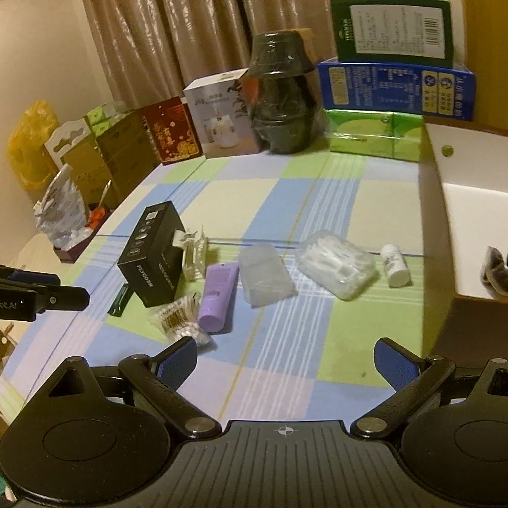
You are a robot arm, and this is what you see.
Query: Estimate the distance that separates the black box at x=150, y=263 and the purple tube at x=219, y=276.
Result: The distance separating the black box at x=150, y=263 and the purple tube at x=219, y=276 is roughly 87 millimeters.
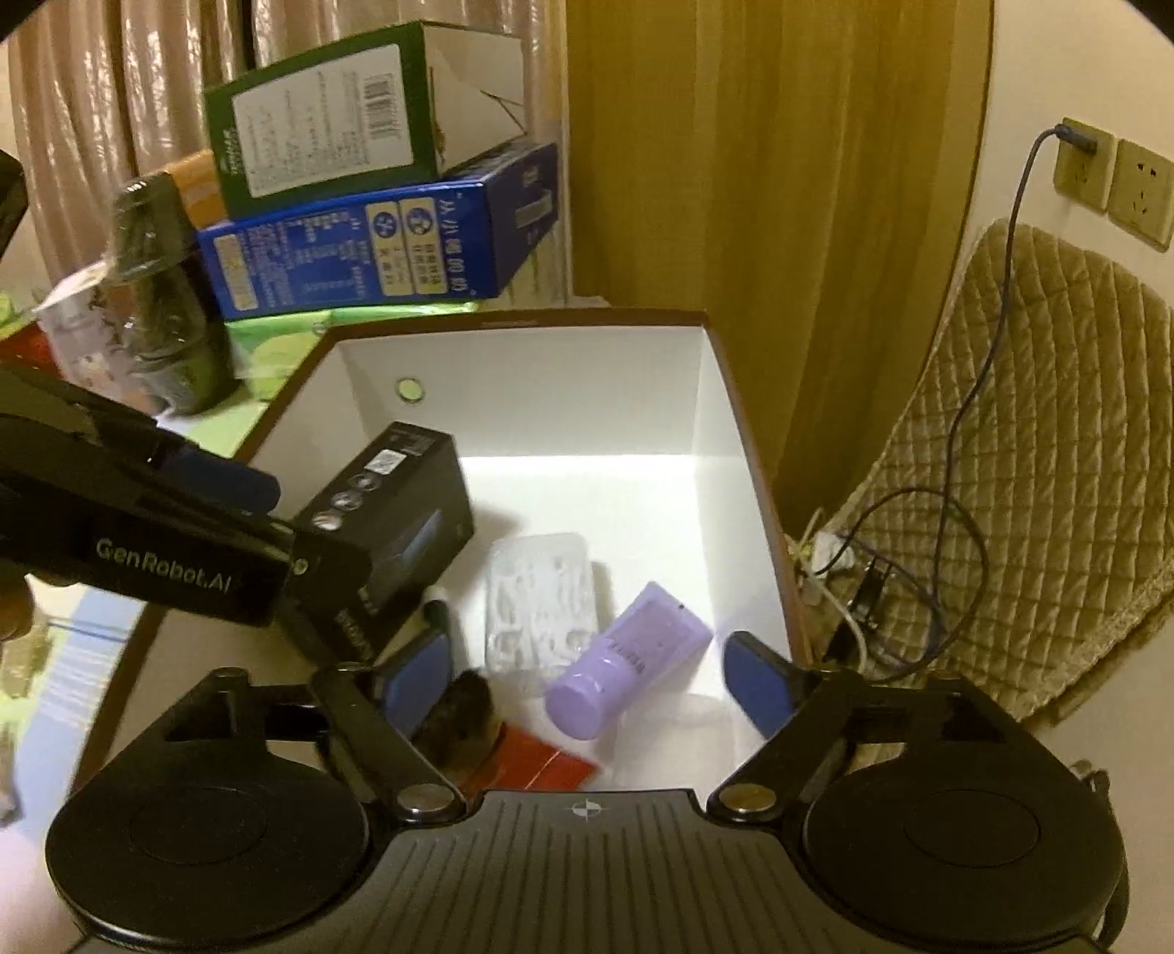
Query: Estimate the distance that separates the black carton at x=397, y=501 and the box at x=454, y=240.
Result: The distance separating the black carton at x=397, y=501 and the box at x=454, y=240 is roughly 200 millimeters.
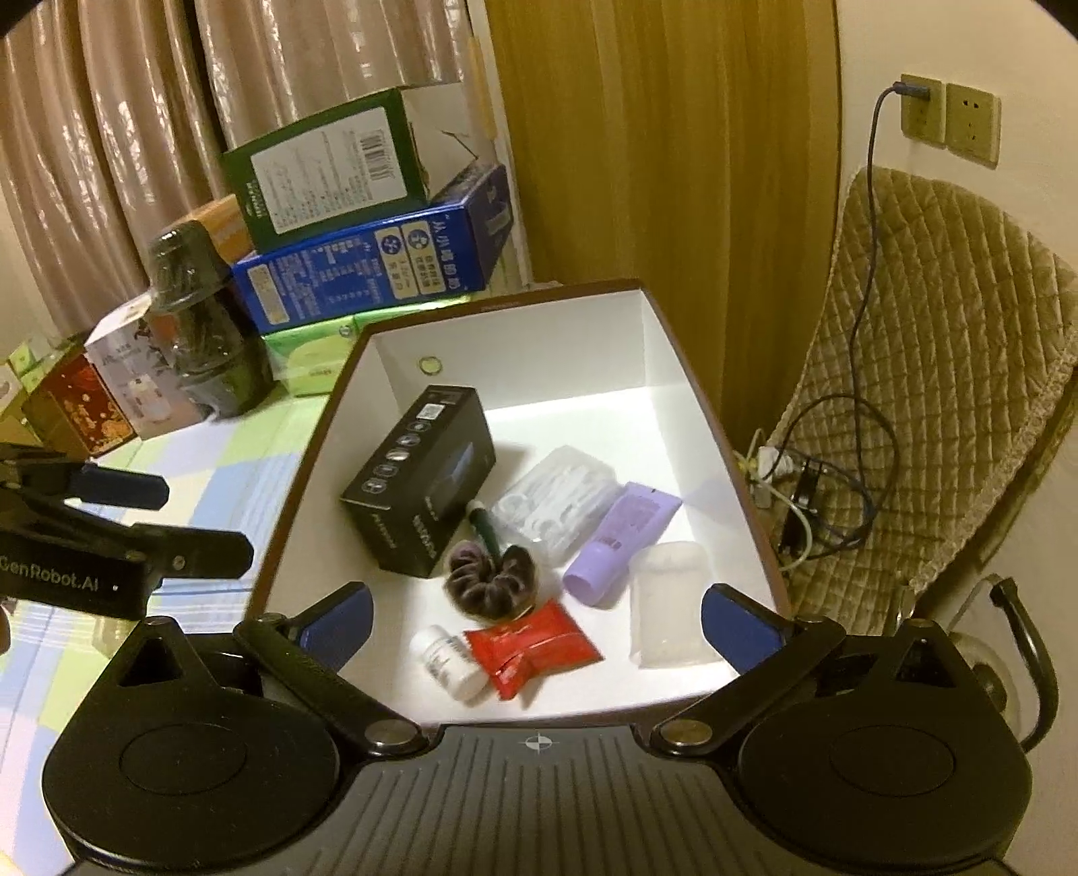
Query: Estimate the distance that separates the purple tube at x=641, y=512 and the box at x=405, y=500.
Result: The distance separating the purple tube at x=641, y=512 and the box at x=405, y=500 is roughly 162 millimeters.
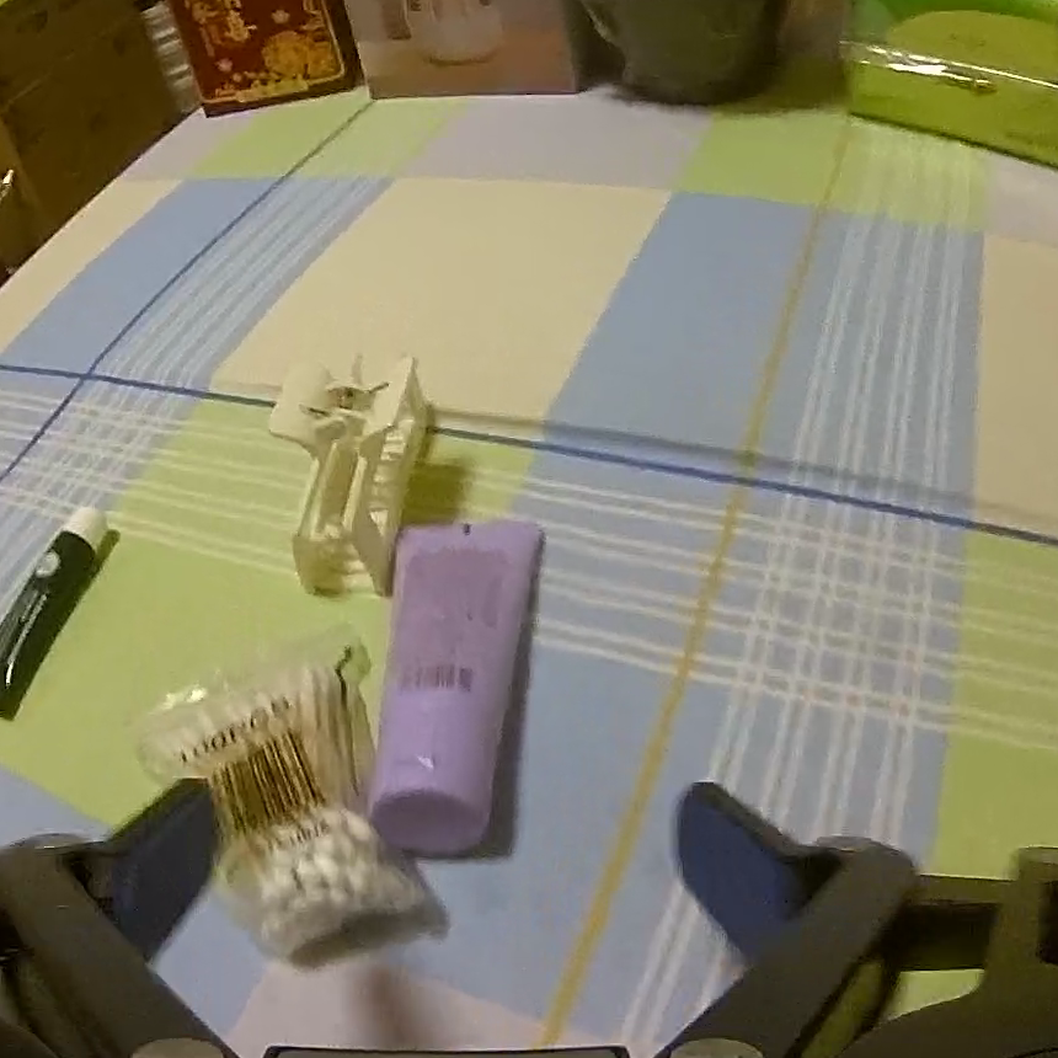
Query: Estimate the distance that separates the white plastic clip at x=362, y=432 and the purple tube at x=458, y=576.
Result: The distance separating the white plastic clip at x=362, y=432 and the purple tube at x=458, y=576 is roughly 53 millimeters.
